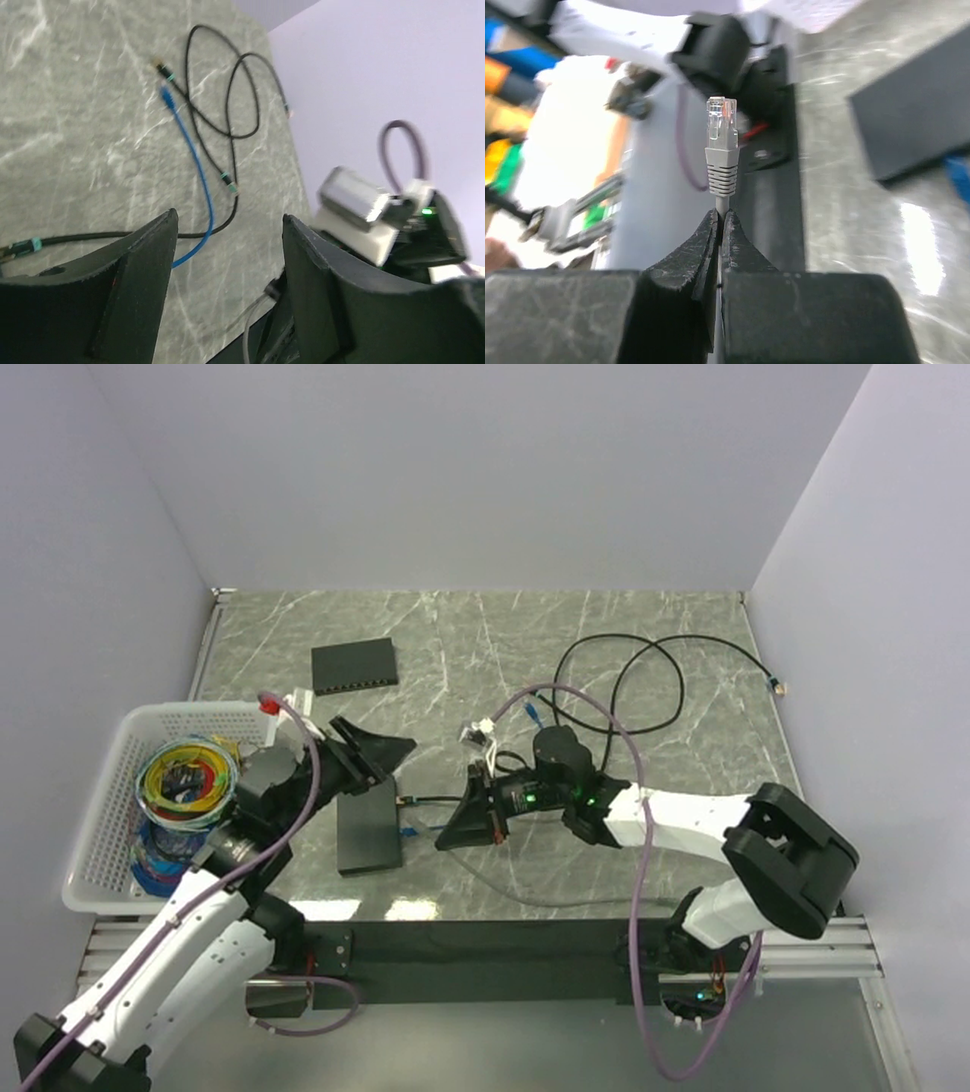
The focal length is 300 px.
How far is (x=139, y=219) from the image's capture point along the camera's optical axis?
1.213 ft

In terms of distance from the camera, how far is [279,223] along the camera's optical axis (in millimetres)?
658

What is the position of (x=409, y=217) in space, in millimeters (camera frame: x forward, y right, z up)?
(191, 109, -22)

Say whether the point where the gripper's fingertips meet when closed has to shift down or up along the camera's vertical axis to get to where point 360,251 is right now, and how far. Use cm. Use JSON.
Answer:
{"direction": "down", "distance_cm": 3.3}

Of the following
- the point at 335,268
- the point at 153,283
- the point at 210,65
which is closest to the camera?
the point at 335,268

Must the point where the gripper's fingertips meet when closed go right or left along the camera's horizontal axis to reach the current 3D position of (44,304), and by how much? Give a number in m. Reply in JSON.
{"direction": "left", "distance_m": 0.028}

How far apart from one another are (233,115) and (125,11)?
263 millimetres

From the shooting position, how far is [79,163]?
32.4 centimetres

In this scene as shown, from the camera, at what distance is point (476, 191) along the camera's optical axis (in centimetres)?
63.5

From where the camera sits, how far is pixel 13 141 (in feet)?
0.909

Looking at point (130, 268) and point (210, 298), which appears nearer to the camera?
point (130, 268)

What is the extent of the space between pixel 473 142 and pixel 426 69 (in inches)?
7.68

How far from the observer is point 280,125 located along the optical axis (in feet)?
2.599

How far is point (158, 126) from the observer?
43.3 centimetres

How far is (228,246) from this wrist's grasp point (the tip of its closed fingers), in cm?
36.1

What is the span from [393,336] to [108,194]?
0.345m

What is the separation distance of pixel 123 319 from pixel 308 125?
82.0 cm

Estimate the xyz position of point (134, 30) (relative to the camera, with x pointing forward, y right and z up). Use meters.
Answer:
(0.440, -0.160, 0.229)

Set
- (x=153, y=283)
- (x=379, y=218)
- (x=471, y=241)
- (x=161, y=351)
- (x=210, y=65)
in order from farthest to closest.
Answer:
1. (x=471, y=241)
2. (x=210, y=65)
3. (x=161, y=351)
4. (x=379, y=218)
5. (x=153, y=283)

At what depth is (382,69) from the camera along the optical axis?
28.76 inches

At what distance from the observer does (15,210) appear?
0.266 metres

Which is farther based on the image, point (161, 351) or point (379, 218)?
point (161, 351)

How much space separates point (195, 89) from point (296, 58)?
17.86 inches

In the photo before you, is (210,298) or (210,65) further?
(210,65)

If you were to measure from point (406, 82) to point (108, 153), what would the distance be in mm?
685

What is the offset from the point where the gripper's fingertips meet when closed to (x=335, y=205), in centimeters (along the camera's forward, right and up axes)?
(5.3, 7.0, 0.3)

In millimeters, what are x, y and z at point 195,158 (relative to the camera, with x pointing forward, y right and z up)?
(479, -75, 42)
